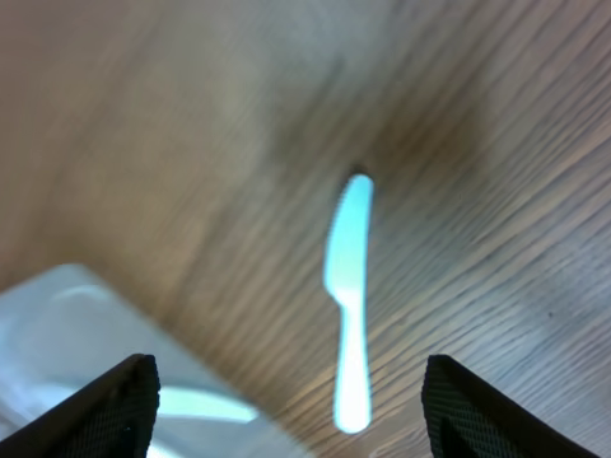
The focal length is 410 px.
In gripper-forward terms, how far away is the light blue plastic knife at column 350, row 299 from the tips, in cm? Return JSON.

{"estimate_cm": 14.0}

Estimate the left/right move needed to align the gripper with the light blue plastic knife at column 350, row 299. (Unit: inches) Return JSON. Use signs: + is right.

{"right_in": 1.6}

